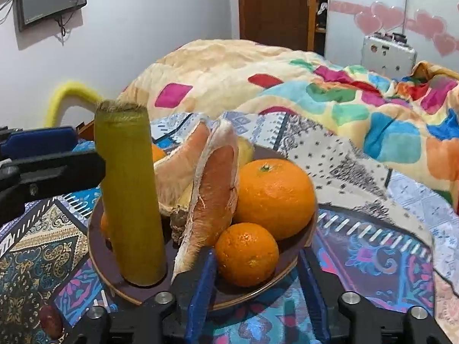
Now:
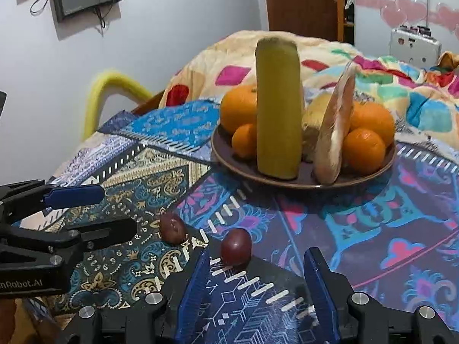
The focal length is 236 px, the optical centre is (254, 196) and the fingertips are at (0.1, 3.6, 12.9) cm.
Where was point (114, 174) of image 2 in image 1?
[25, 235]
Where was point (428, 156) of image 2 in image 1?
[370, 229]
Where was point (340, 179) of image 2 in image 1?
[219, 295]
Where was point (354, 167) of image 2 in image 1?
[230, 282]
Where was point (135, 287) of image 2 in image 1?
out of view
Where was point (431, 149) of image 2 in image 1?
[377, 216]
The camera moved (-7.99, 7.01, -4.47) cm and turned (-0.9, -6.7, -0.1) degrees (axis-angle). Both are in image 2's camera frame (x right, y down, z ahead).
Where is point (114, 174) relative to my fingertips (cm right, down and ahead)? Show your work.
In image 1: (25, 235)
Lens distortion: too large to triangulate
Estimated depth ≈ 25.2 cm
Right of the camera ≈ -17.2 cm
Down from the camera ≈ -2.8 cm
From the fingertips = (right, down, depth) - fingertips = (-17.2, -2.8, 25.2) - (0.1, 3.6, 12.9) = (-17.3, -6.4, 12.3) cm
Between the fingers? no
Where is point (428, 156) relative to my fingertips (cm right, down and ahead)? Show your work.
In image 1: (370, 229)
Lens distortion: too large to triangulate
Estimated depth ≈ 21.0 cm
Right of the camera ≈ 19.6 cm
Down from the camera ≈ -4.5 cm
From the fingertips = (right, down, depth) - fingertips = (19.6, -4.5, 21.0) - (0.1, 3.6, 12.9) = (19.5, -8.1, 8.1) cm
Between the fingers? no
